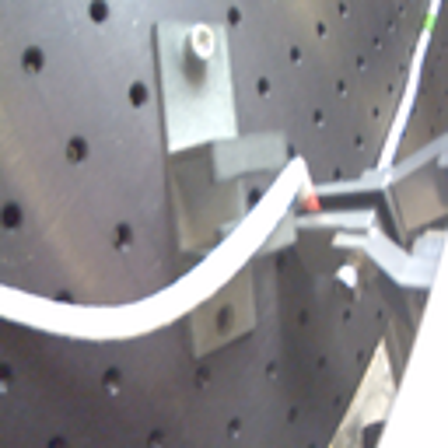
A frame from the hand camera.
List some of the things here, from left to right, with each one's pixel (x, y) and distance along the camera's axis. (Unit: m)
silver screw: [201, 43], 0.124 m
metal bracket: [208, 159], 0.100 m

